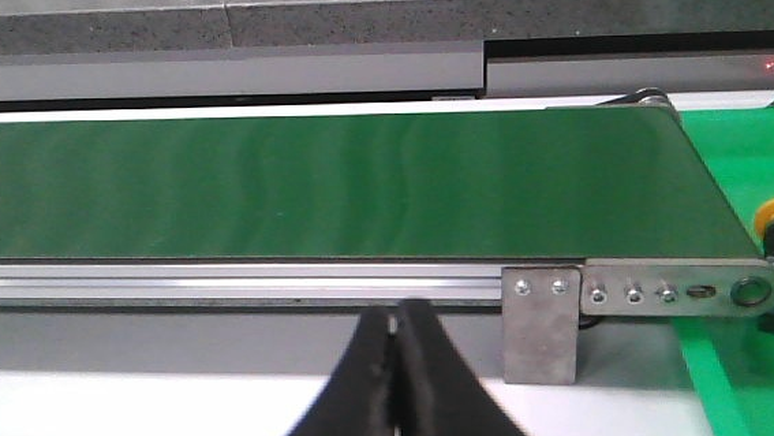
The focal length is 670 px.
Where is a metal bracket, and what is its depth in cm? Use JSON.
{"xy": [538, 295], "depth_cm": 29.9}
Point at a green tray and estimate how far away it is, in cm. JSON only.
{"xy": [763, 384], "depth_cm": 31.3}
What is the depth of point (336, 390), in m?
0.084
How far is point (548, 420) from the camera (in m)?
0.309
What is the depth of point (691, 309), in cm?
29.3
